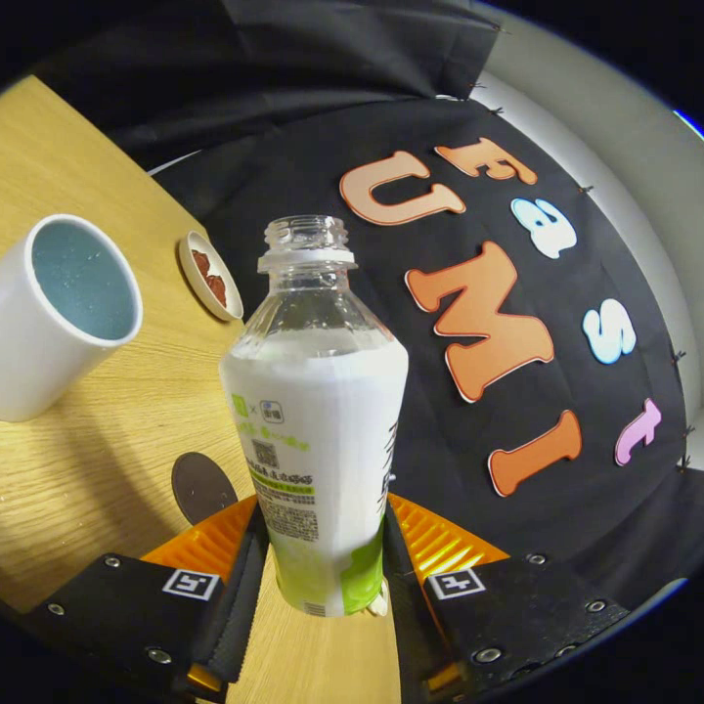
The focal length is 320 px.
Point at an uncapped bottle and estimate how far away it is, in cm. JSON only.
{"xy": [316, 420], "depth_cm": 8.1}
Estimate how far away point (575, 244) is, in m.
0.695
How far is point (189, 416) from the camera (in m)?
0.270
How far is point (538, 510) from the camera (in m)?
0.594
